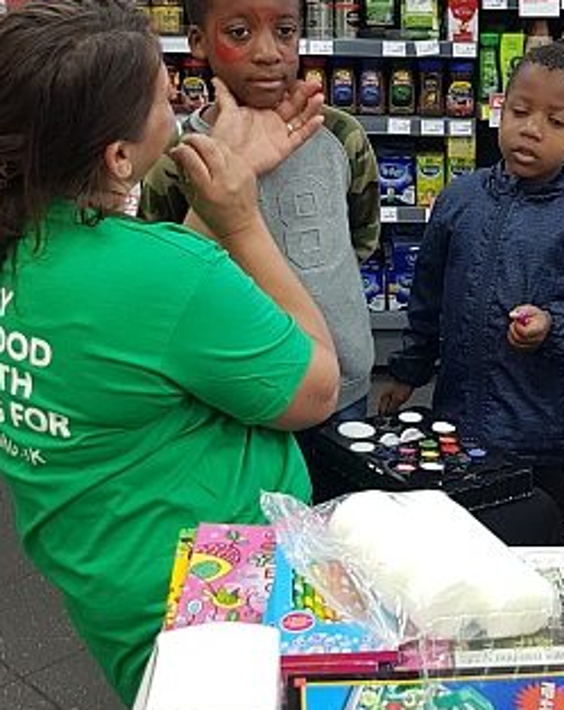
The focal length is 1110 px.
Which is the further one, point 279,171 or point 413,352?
point 413,352

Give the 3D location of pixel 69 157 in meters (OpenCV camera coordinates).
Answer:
(-0.24, -0.23, 1.29)

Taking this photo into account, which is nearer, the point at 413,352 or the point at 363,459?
the point at 363,459

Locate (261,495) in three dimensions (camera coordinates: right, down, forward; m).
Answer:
(-0.02, 0.17, 1.40)

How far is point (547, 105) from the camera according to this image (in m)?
2.12

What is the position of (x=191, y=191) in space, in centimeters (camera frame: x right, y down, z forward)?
(-13, -23, 159)

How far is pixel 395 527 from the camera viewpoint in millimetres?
1170

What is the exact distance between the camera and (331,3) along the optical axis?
163 inches

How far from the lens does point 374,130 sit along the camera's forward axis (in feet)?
13.8

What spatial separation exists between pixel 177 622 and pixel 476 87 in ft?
11.4

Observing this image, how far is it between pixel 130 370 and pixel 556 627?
1.81ft

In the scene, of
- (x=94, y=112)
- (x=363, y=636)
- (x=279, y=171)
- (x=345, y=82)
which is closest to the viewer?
(x=363, y=636)

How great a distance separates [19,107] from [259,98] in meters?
0.69

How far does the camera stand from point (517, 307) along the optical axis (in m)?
2.13

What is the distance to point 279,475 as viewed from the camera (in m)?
1.49

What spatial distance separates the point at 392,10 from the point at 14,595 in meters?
2.47

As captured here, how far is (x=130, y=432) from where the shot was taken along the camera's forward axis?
4.50 feet

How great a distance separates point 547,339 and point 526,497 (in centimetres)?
55

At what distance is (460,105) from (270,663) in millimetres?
3551

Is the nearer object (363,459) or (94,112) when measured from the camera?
(94,112)

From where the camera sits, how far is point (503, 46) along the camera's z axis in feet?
13.5

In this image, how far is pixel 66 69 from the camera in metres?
1.25

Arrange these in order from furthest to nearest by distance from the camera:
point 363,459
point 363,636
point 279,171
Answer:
point 279,171 → point 363,459 → point 363,636
